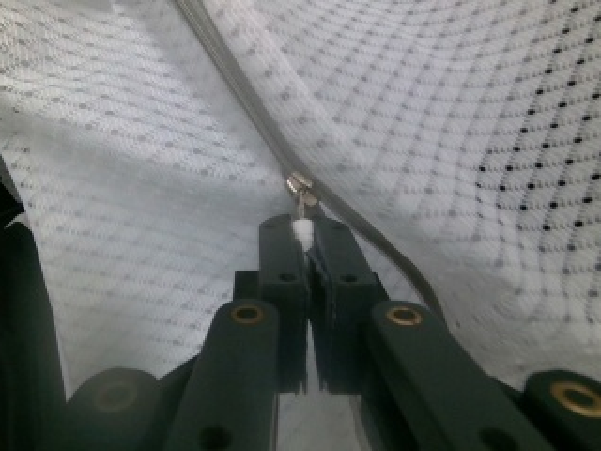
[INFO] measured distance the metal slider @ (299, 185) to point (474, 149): 58 mm
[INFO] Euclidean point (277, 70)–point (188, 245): 59 mm
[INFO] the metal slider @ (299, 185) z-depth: 127 mm
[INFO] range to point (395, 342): 65 mm
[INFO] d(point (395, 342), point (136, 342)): 88 mm
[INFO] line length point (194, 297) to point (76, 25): 102 mm
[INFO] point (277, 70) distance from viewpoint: 113 mm
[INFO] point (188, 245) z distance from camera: 127 mm
